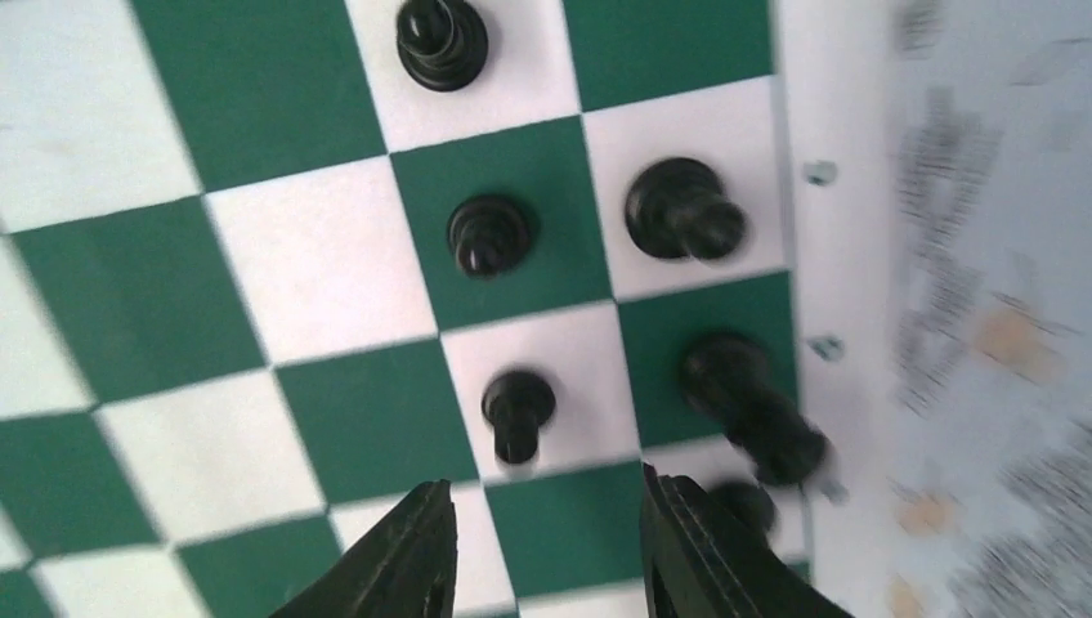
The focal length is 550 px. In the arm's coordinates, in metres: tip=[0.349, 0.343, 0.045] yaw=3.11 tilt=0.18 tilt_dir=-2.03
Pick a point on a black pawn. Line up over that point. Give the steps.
Black pawn: pixel (517, 399)
Going straight down, the gripper lands at: (551, 433)
Error right in the picture ≈ -0.006 m
Error up in the picture ≈ 0.012 m
Picture right, in the arm's axes = (cos(yaw), sin(yaw)) = (cos(3.11), sin(3.11)) = (-1.000, 0.032)
Picture up, in the arm's axes = (-sin(yaw), cos(yaw)) = (-0.032, -1.000)
Move = error right × picture right + error up × picture up = -0.006 × (-1.000, 0.032) + 0.012 × (-0.032, -1.000) = (0.006, -0.012) m
Target = tip + move = (0.349, 0.343) + (0.006, -0.012) = (0.355, 0.331) m
Distance to move = √(0.006² + (-0.012)²) = 0.013 m
Already lined up (within 0.02 m)? 0.013 < 0.02, so yes
